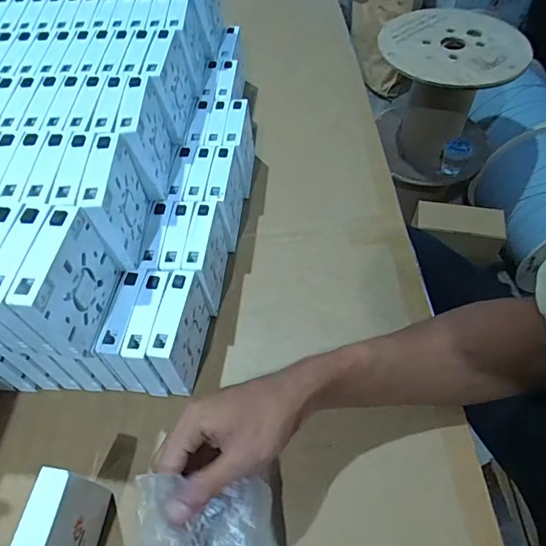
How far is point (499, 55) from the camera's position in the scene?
40.50 inches

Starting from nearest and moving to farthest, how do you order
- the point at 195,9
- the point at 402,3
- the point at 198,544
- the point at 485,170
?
the point at 198,544 → the point at 195,9 → the point at 485,170 → the point at 402,3

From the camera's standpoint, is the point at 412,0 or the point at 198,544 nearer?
the point at 198,544

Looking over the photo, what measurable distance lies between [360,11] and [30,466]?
1979 mm

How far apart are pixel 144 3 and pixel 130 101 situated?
0.185 m

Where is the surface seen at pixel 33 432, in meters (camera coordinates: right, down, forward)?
(-0.218, 0.145, 0.403)

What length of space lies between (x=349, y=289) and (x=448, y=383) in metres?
0.151

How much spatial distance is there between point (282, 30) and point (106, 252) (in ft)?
2.364

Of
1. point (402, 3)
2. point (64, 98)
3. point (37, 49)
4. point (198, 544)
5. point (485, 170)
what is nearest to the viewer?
point (198, 544)

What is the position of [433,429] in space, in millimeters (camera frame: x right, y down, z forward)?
(140, 137, 386)

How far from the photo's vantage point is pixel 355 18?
1.902 metres

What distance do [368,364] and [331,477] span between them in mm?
105

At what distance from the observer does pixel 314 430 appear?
1.271ft

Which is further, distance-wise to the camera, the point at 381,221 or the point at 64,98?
the point at 381,221

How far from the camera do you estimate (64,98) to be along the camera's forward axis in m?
0.414

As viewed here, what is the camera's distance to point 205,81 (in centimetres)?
56.9

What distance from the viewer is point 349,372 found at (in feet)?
1.124

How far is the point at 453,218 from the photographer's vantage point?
1.114m

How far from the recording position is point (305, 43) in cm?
90.1

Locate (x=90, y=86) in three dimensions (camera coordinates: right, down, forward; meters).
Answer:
(-0.173, -0.177, 0.421)

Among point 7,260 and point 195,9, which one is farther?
point 195,9

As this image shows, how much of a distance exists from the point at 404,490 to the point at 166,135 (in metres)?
0.412

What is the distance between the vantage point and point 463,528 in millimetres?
344
